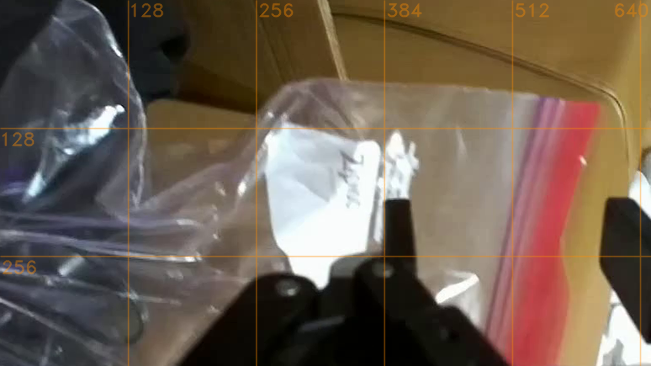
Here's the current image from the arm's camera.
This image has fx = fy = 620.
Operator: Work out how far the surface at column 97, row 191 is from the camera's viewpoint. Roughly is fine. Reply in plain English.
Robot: The depth at the surface at column 97, row 191 is 283 mm.
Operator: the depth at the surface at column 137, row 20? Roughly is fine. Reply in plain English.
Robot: Seen from the camera, the surface at column 137, row 20 lies at a depth of 337 mm.
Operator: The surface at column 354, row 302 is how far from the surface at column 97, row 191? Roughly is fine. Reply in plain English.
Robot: The straight-line distance between the surface at column 97, row 191 and the surface at column 354, row 302 is 194 mm.
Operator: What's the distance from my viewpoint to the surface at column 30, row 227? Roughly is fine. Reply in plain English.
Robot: The distance between the lens and the surface at column 30, row 227 is 273 mm.
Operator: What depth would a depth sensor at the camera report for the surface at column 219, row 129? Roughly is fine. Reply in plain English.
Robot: Seen from the camera, the surface at column 219, row 129 lies at a depth of 434 mm.
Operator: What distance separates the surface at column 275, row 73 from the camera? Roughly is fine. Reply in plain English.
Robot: The estimated depth of the surface at column 275, row 73 from the camera is 406 mm.
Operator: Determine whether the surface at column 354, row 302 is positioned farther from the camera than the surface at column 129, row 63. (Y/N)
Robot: N
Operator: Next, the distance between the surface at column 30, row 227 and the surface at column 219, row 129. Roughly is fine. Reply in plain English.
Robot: As the crow flies, the surface at column 30, row 227 to the surface at column 219, row 129 is 177 mm.
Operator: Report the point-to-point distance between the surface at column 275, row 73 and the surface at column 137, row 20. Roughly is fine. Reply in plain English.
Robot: The surface at column 275, row 73 and the surface at column 137, row 20 sit about 96 mm from each other.
